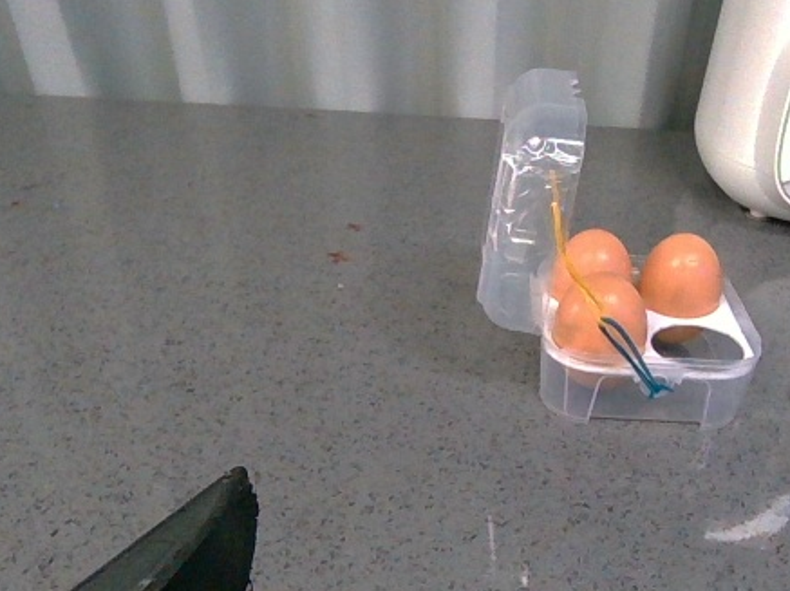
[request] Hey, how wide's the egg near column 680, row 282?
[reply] 4 cm
